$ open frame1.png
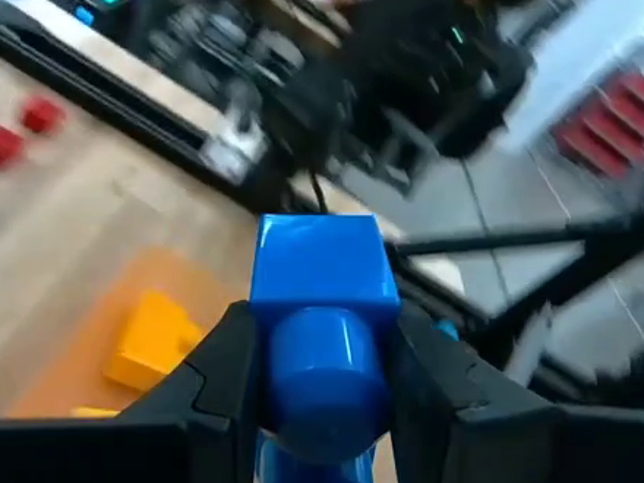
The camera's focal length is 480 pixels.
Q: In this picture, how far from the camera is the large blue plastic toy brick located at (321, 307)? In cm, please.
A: Maybe 9.7cm.
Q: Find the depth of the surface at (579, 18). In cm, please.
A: It's roughly 441.7cm from the lens.
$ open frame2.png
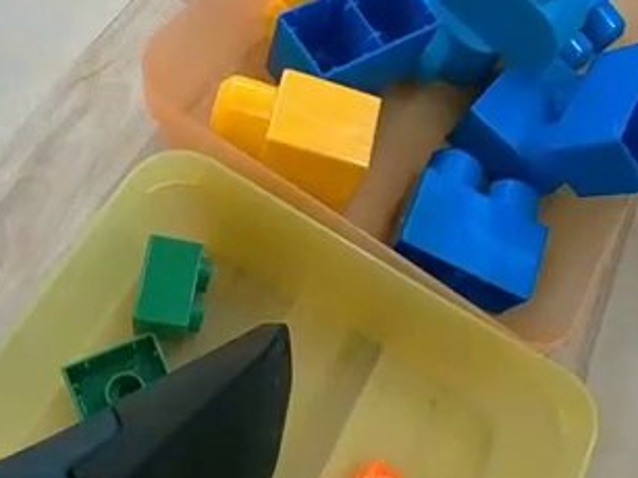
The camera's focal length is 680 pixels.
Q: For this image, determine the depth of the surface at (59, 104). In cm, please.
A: 30.3cm, roughly.
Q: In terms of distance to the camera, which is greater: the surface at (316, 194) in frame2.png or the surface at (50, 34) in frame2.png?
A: The farther one is the surface at (50, 34) in frame2.png.
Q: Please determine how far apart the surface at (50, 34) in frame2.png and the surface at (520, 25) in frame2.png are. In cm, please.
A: It's about 20.5cm.
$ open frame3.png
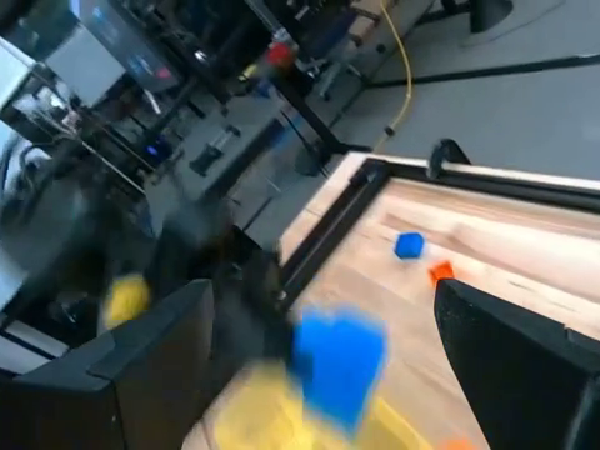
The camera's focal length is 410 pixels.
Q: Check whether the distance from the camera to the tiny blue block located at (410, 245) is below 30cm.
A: Nope.
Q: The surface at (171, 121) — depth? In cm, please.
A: 336.4cm, roughly.
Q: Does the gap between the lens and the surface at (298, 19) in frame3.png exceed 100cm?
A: Yep.
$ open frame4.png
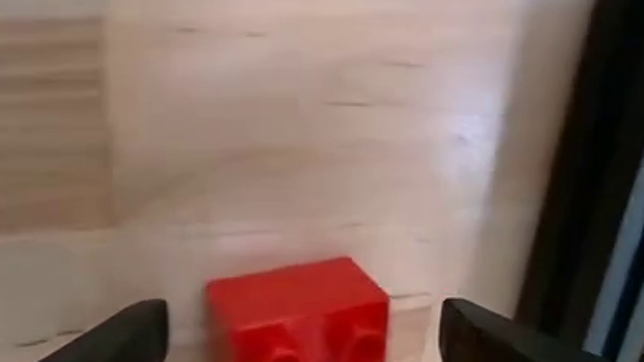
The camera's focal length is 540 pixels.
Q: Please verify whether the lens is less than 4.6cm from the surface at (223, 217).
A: Nope.
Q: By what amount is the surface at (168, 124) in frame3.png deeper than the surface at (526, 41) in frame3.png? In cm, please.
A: Depth difference is 116.2cm.
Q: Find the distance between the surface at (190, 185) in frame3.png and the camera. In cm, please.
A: It's 105.4cm away.
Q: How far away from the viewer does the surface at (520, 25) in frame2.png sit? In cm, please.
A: The camera is 29.7cm from the surface at (520, 25) in frame2.png.
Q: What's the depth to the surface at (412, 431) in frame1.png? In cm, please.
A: It's 8.3cm away.
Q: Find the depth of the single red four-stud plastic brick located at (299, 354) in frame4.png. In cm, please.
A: Around 9.7cm.
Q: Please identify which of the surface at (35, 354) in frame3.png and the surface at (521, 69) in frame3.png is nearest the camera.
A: That would be the surface at (521, 69) in frame3.png.
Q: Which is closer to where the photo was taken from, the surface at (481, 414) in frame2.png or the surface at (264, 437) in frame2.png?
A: The surface at (264, 437) in frame2.png is in front.
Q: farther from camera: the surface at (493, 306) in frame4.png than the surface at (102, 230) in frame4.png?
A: Yep.
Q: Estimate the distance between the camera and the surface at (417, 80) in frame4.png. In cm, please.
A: Somewhere near 11.8cm.
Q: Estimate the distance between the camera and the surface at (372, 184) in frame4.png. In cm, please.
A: About 12.1cm.
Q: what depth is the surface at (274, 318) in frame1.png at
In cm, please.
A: The surface at (274, 318) in frame1.png sits about 9.7cm away.
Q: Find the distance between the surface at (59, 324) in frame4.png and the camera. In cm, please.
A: I'd estimate 10.0cm.
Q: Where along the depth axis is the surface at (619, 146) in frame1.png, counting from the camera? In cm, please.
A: It's roughly 494.4cm from the lens.
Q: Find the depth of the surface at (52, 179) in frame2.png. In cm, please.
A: 29.2cm or so.
